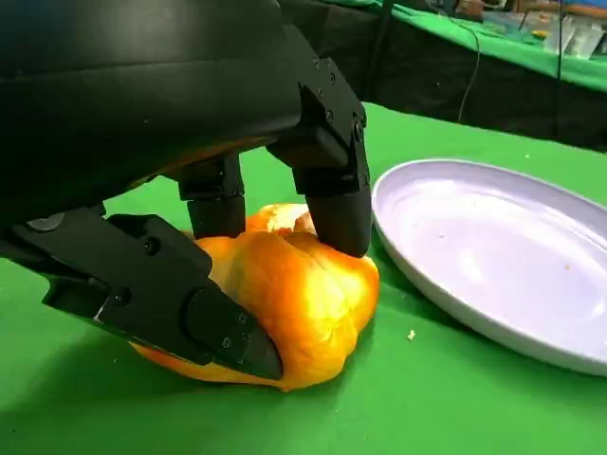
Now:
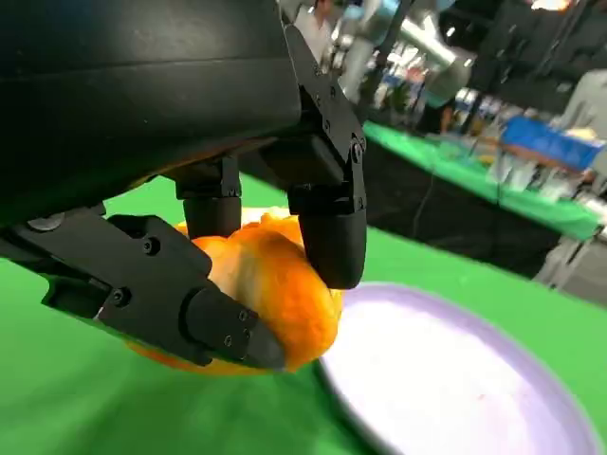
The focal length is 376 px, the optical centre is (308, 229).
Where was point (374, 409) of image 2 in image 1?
[454, 287]
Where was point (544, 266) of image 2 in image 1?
out of view
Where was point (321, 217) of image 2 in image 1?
moved
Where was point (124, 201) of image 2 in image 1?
hidden
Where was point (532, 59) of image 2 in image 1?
out of view
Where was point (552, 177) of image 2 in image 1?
out of view
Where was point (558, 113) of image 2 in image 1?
out of view
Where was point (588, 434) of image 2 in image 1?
out of view
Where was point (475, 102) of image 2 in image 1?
out of view
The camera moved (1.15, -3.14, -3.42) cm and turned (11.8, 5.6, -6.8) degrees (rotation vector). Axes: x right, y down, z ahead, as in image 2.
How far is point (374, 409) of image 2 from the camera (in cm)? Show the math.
Match in image 1: (454, 287)
Lens distortion: small
Corrected for the turn = (454, 287) rotated by (-11.8, -5.6, 6.8) degrees = (408, 382)
Shift in x = 408 - 374 = 34 px
Pixels from centre = 408 - 308 = 100 px
Depth = (focal length × move right - pixels from centre × move ahead) / shift = (376 × 1.15 - 100 × (-3.42)) / 34 = (432.4 - (-342)) / 34 = 774.4 / 34 = 22.8 cm
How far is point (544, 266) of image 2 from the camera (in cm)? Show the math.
Match in image 1: out of view, so can't triangulate
Estimated depth ≈ 97.7 cm
